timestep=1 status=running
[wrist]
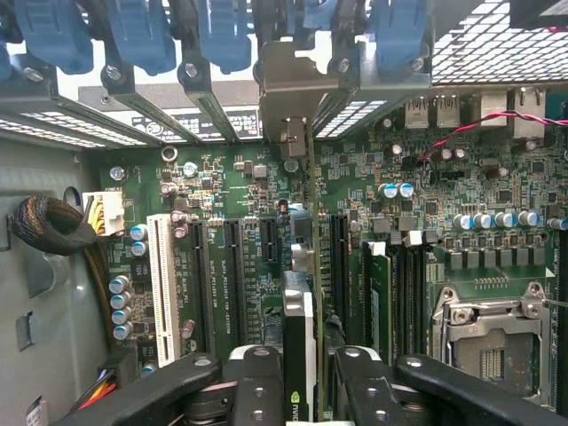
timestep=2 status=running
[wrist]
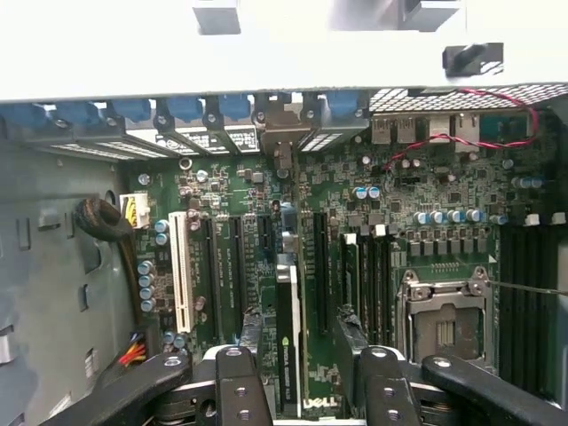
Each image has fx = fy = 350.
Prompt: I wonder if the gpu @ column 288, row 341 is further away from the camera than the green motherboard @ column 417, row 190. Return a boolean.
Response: False

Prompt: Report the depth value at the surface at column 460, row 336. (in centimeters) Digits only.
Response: 26.8

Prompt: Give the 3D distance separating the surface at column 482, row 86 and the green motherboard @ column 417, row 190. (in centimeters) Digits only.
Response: 15.7

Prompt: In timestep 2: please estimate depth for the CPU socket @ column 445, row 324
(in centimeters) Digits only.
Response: 26.7

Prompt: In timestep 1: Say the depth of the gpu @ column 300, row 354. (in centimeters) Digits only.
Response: 13.0

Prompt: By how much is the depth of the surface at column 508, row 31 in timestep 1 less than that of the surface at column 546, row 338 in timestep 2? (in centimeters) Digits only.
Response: 16.2

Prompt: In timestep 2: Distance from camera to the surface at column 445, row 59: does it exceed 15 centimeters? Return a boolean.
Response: False

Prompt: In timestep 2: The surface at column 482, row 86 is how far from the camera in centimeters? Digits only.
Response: 10.9

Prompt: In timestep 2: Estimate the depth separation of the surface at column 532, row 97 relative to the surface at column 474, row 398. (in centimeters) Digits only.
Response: 10.7

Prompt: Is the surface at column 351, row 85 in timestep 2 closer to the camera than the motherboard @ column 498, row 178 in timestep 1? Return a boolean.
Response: True

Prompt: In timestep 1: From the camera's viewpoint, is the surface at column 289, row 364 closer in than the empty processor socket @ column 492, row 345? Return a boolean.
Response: True

